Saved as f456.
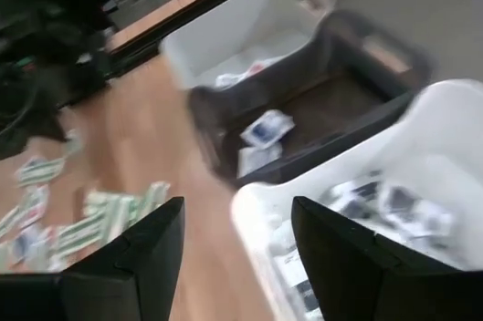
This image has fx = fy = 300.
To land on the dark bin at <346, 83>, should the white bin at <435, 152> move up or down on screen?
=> Up.
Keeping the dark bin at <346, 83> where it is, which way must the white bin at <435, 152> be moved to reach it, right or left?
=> Left.
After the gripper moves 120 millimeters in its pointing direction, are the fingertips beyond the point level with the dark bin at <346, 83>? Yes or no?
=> No.
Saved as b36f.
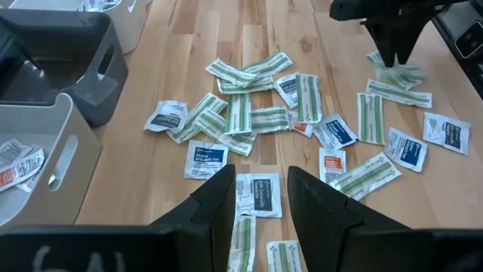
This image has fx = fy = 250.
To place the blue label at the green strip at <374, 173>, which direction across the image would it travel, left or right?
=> Right.
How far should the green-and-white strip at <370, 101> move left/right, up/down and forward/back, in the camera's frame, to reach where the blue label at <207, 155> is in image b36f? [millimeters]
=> 231 millimeters to the left, 75 millimeters down, 50 millimeters back.
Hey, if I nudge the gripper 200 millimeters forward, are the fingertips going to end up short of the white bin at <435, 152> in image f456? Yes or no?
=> No.
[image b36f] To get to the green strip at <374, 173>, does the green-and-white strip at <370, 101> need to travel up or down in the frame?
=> Down.
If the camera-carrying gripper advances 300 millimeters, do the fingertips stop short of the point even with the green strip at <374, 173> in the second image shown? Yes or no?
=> No.
